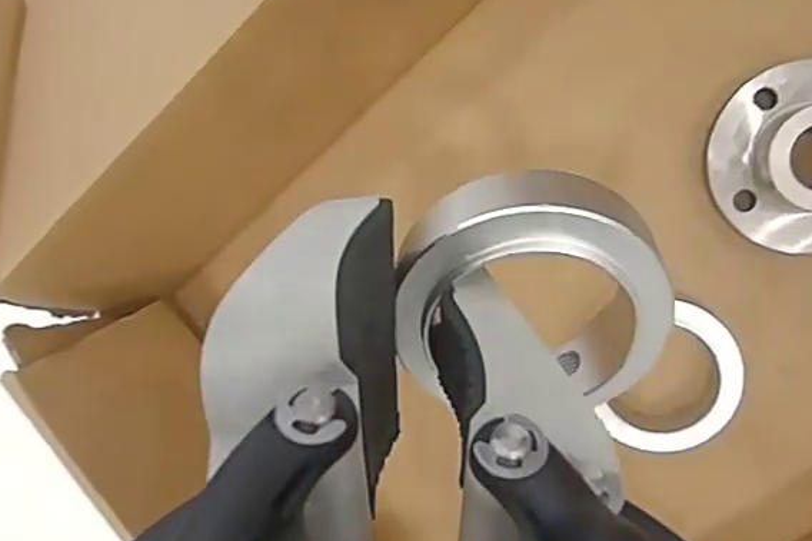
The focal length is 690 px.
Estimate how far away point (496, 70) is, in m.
0.224
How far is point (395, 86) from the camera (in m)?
0.233
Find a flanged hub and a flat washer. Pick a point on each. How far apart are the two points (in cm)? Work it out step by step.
Flanged hub: at (755, 165), depth: about 19.3 cm
Flat washer: at (728, 375), depth: about 20.7 cm
Gap in the image plane: about 6.2 cm
Depth gap = 20.7 - 19.3 = 1.4 cm
Total distance = sqrt(gap in the image plane^2 + depth gap^2) = sqrt(6.2^2 + 1.4^2) = 6.4 cm
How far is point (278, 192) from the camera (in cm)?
24.9
